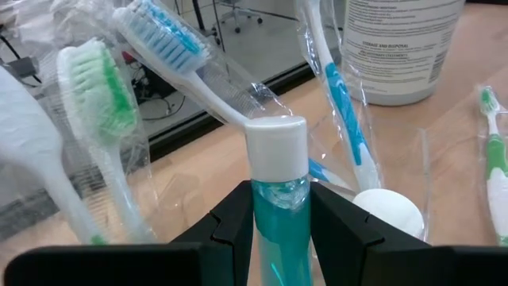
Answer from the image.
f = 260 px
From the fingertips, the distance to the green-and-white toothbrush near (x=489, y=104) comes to 259 mm.
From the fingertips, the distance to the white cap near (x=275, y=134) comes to 33 mm.
